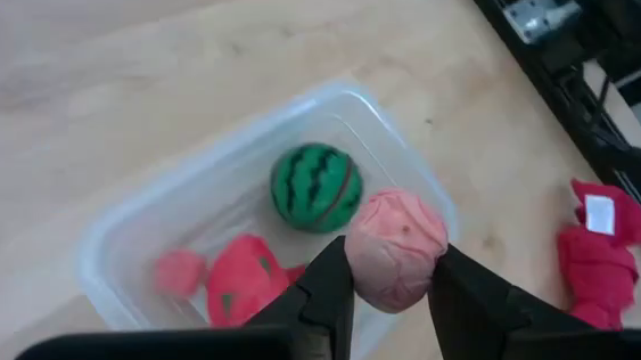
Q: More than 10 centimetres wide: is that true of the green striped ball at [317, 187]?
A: nope
